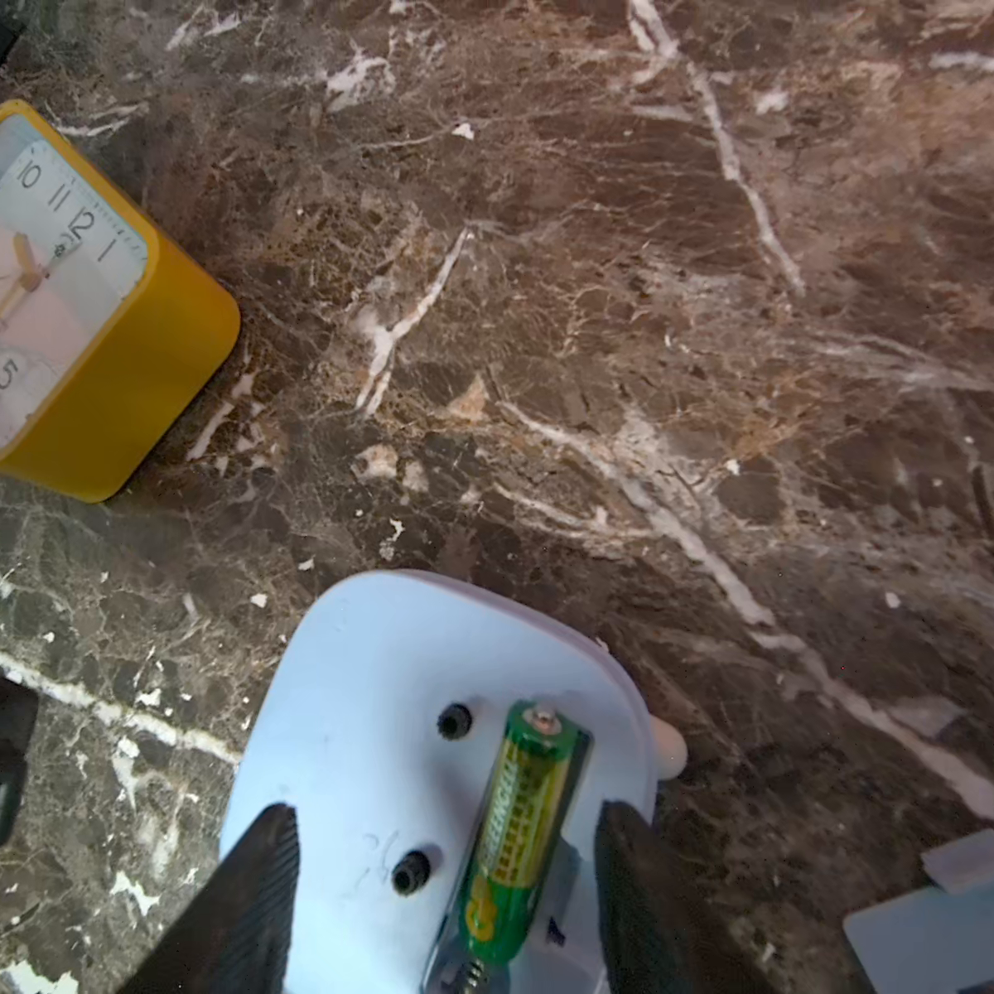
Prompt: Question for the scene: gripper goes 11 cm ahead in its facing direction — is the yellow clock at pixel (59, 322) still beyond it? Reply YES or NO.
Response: YES.

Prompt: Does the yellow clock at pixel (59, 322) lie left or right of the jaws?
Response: To line up with the yellow clock at pixel (59, 322), the gripper must shift left.

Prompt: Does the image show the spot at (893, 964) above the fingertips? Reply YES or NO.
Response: NO.

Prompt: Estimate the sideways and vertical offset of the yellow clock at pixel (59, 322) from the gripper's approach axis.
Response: To center the yellow clock at pixel (59, 322) on the tool axis, the gripper moves 0.147 m left and 0.053 m up.

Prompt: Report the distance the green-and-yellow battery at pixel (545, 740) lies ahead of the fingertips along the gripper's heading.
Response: Along the gripper's pointing direction, the green-and-yellow battery at pixel (545, 740) lies ahead of the fingertips by 0.015 m.

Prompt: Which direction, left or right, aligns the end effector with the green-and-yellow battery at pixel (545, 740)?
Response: To bring the tool in line with the green-and-yellow battery at pixel (545, 740), nudge it right.

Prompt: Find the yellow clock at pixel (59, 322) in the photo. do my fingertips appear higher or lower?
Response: In the photo, the fingertips appear lower than the yellow clock at pixel (59, 322).

